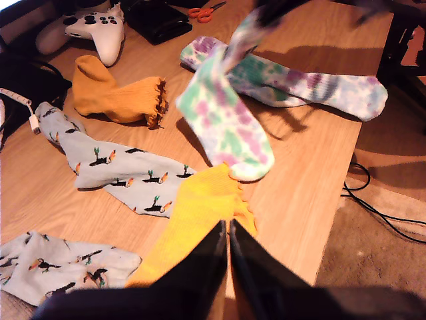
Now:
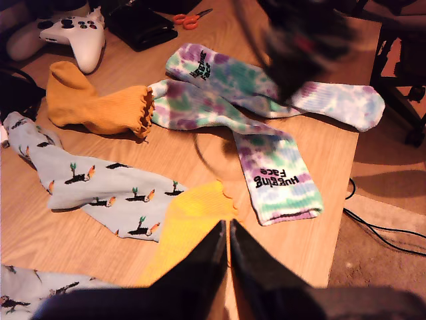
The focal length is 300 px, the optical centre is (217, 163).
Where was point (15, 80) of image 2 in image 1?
[43, 72]
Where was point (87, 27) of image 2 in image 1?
[108, 22]
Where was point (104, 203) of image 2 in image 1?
[124, 183]
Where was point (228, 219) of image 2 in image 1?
[232, 198]
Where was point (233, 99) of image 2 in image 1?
[243, 89]
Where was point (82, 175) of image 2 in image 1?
[105, 158]
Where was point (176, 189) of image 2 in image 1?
[186, 172]
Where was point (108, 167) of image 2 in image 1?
[127, 151]
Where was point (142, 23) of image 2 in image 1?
[158, 17]
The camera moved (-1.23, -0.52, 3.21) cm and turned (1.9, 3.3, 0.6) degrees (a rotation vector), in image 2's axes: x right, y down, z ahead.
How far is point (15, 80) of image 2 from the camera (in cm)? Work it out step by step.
Match in image 1: (43, 72)
Lens distortion: small
Without the rotation = (43, 72) rotated by (-1.9, -3.3, -0.6) degrees = (20, 82)
Parallax in x = 20 - 15 = 5 px, too small to triangulate
Depth ≈ 45.7 cm
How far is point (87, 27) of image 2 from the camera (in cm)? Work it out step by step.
Match in image 1: (108, 22)
Lens distortion: small
Without the rotation = (108, 22) rotated by (-1.9, -3.3, -0.6) degrees = (88, 32)
Parallax in y = 32 - 27 = 5 px, too small to triangulate
Depth ≈ 48.9 cm
